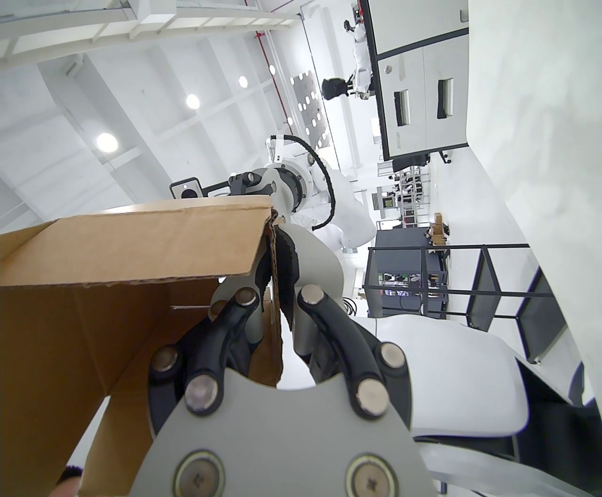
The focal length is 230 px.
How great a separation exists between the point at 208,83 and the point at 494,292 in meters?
6.082

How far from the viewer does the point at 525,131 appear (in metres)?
0.268

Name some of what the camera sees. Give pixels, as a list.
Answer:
- carton (118, 245)

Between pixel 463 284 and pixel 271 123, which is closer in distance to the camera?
pixel 463 284

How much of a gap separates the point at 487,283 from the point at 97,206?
5.128m

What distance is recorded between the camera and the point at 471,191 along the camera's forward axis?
2999mm

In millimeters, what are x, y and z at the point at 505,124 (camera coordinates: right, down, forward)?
(334, -185, 321)

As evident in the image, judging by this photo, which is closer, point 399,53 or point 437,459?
point 437,459

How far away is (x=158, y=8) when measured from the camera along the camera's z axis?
333.5cm

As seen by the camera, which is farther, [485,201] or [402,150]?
[485,201]

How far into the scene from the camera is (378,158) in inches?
284.96

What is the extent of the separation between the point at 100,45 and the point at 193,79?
1655 millimetres

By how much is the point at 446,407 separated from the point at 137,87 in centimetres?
551.9

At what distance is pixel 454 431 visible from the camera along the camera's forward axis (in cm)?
25.8

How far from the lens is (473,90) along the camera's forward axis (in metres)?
0.440

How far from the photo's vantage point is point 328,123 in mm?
7115

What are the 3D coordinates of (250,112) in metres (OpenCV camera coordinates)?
(-1.070, -3.433, 5.837)

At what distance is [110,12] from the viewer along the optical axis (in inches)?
122.12
